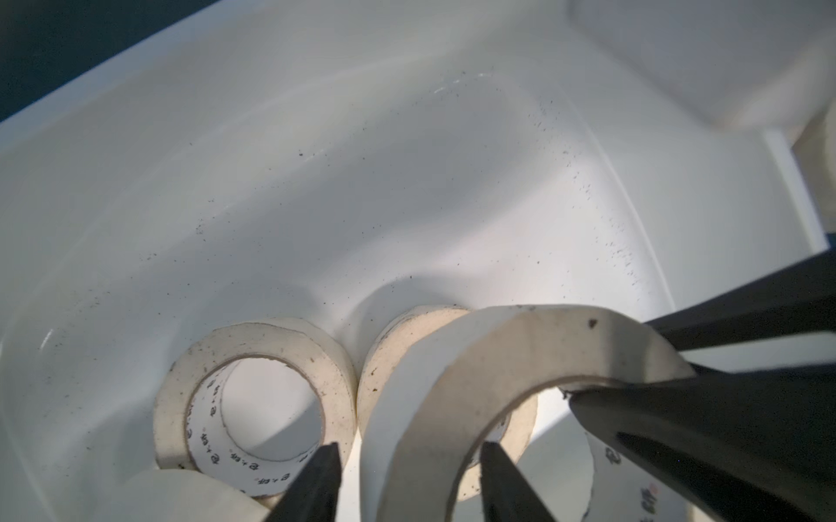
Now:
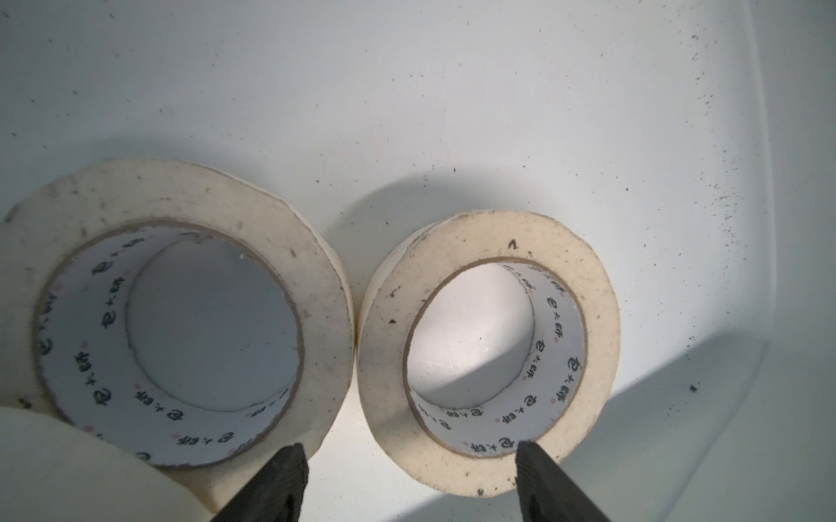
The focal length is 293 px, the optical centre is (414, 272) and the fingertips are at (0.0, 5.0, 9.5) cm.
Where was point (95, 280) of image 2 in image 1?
[208, 391]
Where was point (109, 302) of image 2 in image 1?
[213, 401]
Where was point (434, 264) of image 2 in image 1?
[395, 351]
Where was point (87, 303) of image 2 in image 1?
[204, 405]
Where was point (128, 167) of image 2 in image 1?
[224, 331]
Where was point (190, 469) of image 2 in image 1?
[267, 497]
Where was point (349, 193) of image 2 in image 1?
[345, 306]
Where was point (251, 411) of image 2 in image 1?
[299, 458]
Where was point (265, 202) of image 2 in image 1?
[294, 335]
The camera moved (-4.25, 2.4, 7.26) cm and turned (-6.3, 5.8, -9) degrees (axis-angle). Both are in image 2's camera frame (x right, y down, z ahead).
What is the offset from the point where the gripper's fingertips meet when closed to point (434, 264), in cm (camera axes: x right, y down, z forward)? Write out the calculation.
In image 1: (395, 351)
Lens distortion: small
Without the rotation = (395, 351) rotated by (6.3, -5.8, 9) degrees = (356, 312)
Disparity in x = 356 - 434 = -78 px
Pixels from centre = 356 - 414 = -58 px
Depth = (focal length * move right - pixels from centre * move ahead) / disparity = (293 * (-4.25) - (-58) * 7.26) / (-78) = (-1245.25 - (-421.08)) / (-78) = -824.17 / (-78) = 10.6 cm
Right of the camera = (x - centre x) * depth / focal length = (434 - 414) * 10.6 / 293 = 0.7 cm
Down from the camera = (y - centre y) * depth / focal length = (264 - 272) * 10.6 / 293 = -0.3 cm
From the fingertips = (right, down, depth) - fingertips = (0.7, -0.3, 10.6) - (0.0, 5.0, 9.5) = (0.7, -5.3, 1.1) cm
Is that point where the fingertips would close? no
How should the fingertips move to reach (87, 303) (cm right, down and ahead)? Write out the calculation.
In image 1: (204, 405)
Lens distortion: small
Without the rotation = (204, 405) rotated by (6.3, -5.8, 9) degrees = (148, 340)
Disparity in x = 148 - 87 = 61 px
Pixels from centre = 148 - 414 = -266 px
Depth = (focal length * move right - pixels from centre * move ahead) / disparity = (293 * (-4.25) - (-266) * 7.26) / 61 = (-1245.25 - (-1931.16)) / 61 = 685.91 / 61 = 11.2 cm
Right of the camera = (x - centre x) * depth / focal length = (87 - 414) * 11.2 / 293 = -12.5 cm
Down from the camera = (y - centre y) * depth / focal length = (303 - 272) * 11.2 / 293 = 1.2 cm
From the fingertips = (right, down, depth) - fingertips = (-12.5, 1.2, 11.2) - (0.0, 5.0, 9.5) = (-12.5, -3.8, 1.7) cm
Is that point where the fingertips would close? no
